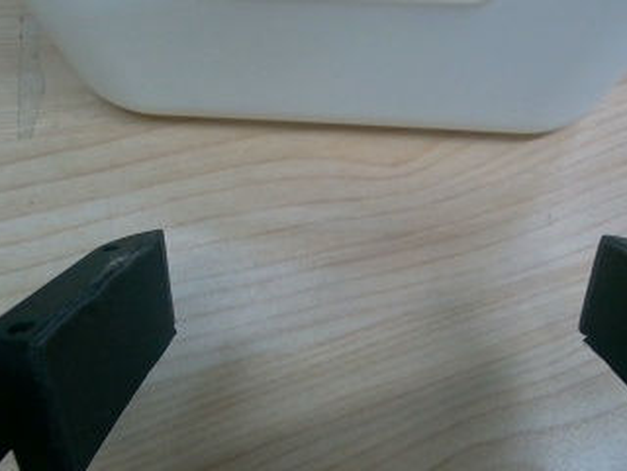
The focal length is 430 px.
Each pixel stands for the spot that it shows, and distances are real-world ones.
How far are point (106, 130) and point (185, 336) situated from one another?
0.079 m

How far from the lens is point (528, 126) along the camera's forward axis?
13.4 centimetres

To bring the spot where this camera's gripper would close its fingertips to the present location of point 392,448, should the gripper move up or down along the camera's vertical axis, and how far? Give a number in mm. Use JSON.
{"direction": "down", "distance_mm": 44}

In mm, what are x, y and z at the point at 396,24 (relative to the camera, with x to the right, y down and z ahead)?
(20, -52, 103)

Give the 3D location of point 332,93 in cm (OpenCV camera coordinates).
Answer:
(0.6, -4.2, 12.7)

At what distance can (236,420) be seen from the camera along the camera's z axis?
106mm

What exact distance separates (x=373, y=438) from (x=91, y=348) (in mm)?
69

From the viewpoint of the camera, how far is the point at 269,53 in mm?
115

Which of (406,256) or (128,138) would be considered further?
(128,138)

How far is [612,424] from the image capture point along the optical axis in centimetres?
10.2

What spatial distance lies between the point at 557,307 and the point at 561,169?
0.160 ft

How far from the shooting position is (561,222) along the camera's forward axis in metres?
0.128

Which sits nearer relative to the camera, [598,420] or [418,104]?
[598,420]

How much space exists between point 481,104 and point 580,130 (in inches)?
1.86

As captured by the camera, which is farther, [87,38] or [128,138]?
[128,138]

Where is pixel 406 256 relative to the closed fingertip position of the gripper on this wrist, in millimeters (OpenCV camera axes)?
(12, -2, 12)

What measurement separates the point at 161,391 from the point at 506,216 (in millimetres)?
110

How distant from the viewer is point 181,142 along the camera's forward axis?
145 millimetres

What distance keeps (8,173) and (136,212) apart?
4.6 cm

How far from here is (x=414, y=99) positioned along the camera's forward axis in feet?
0.413

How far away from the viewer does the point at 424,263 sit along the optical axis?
0.123m

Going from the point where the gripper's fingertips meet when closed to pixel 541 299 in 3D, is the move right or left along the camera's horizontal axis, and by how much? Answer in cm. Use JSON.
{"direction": "right", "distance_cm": 4.9}

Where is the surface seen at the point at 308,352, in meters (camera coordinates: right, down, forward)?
(-0.001, 0.031, 0.113)

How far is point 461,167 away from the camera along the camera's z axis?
13.8cm

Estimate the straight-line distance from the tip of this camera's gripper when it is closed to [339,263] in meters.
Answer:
0.014
